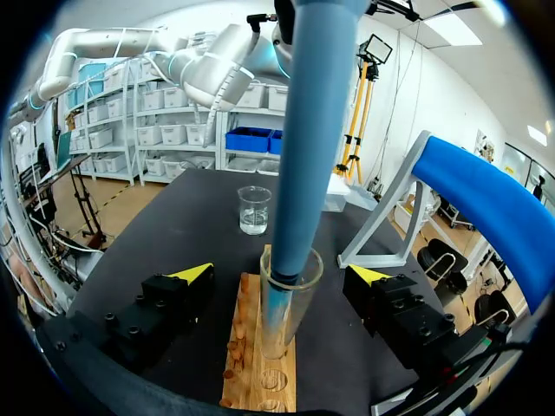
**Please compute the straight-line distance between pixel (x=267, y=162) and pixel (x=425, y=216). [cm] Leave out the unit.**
202.3

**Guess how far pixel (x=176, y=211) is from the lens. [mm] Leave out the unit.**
399

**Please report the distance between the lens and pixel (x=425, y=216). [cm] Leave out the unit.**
167.7

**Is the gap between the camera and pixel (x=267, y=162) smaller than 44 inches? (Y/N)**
N

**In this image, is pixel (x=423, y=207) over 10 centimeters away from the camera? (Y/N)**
Y

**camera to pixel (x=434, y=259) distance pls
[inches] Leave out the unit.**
31.0

